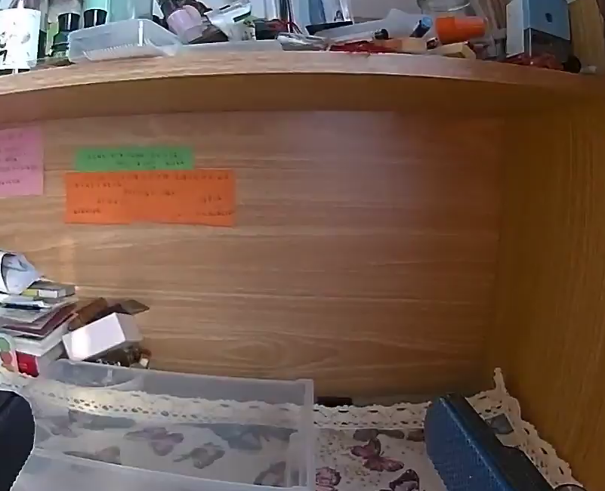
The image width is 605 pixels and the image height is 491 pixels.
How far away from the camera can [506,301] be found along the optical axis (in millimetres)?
495

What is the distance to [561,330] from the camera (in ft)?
1.22

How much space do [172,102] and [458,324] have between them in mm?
405

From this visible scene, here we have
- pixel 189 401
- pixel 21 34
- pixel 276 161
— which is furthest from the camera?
pixel 276 161

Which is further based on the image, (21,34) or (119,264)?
(119,264)

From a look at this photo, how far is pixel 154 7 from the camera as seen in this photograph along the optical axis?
0.39m

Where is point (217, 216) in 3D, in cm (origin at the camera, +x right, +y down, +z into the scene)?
(-9.4, -3.3, 51.4)

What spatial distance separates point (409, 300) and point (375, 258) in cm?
6.6

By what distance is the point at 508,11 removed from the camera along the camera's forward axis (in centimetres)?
37.8

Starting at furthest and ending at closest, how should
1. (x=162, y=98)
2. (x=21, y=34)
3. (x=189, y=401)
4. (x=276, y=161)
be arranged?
(x=276, y=161), (x=189, y=401), (x=162, y=98), (x=21, y=34)

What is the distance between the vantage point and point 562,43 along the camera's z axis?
0.34 m

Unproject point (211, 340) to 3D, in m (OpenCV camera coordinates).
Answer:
(-0.106, 0.112, 0.537)

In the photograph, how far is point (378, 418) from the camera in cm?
47.5

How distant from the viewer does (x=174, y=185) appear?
505 mm

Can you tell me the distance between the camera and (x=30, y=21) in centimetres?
30.5

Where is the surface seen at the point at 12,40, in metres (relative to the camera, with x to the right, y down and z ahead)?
(-0.226, -0.172, 0.298)

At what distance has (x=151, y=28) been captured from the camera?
26.4 cm

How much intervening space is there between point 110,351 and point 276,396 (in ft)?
0.64

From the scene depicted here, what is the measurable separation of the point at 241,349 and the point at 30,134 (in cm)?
36.8

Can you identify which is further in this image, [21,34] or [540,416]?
[540,416]

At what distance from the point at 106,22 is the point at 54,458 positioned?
37.2cm

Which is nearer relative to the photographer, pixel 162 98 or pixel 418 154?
pixel 162 98

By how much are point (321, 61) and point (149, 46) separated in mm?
109
